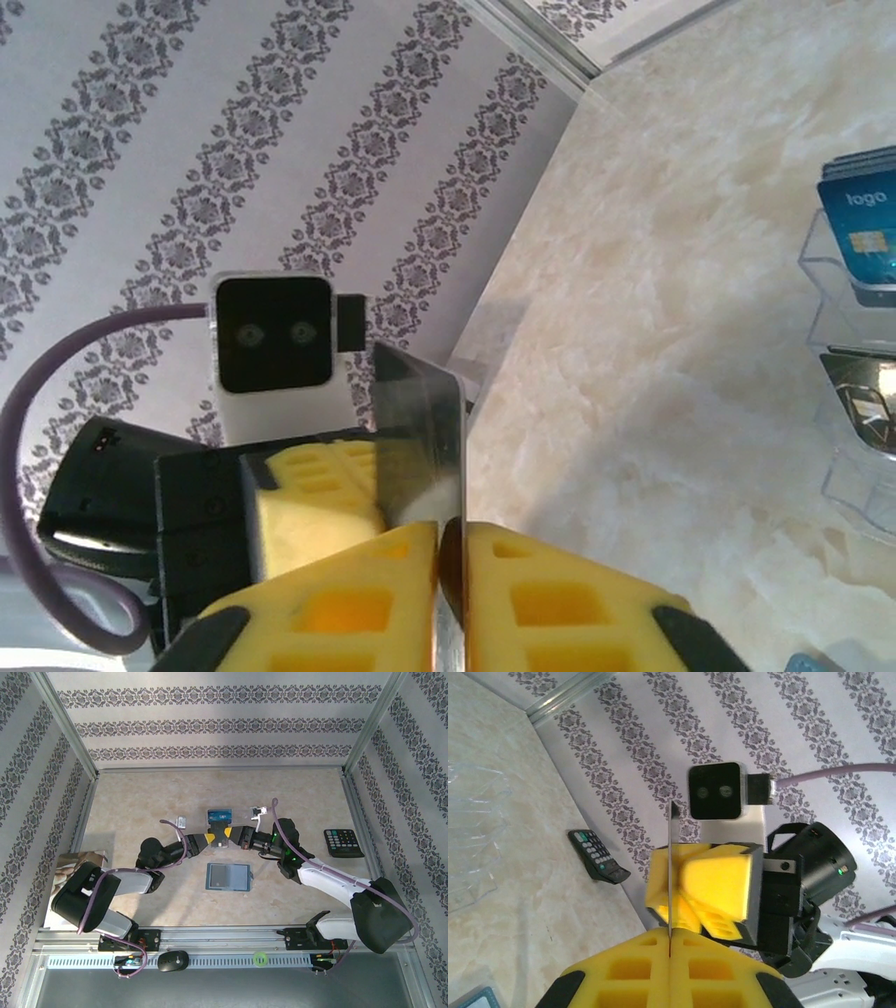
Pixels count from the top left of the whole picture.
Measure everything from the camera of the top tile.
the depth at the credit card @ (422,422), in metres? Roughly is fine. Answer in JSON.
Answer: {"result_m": 0.10}
